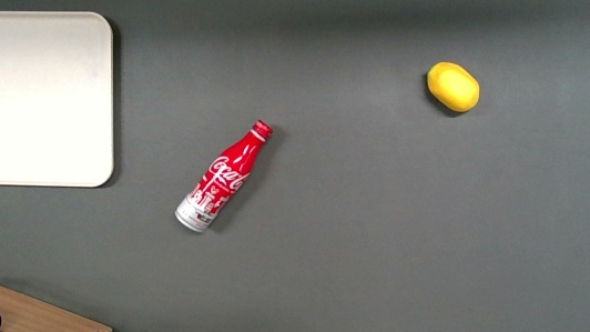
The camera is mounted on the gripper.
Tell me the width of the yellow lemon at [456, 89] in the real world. About 56 mm, judging by the image.
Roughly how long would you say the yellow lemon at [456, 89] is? 82 mm.
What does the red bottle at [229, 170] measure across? Maybe 53 mm.
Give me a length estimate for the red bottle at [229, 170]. Roughly 192 mm.
